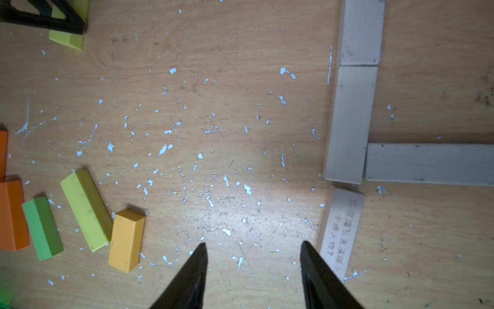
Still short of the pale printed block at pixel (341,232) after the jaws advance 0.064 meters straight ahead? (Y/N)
N
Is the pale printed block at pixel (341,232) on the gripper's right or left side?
right
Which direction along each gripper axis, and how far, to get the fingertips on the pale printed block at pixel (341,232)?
right 0.078 meters; down 0.034 meters; forward 0.042 meters
